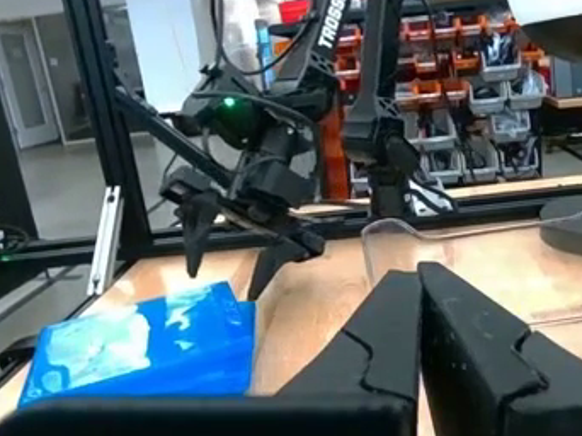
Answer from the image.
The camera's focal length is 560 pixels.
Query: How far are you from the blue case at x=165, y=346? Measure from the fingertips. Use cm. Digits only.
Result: 41.4
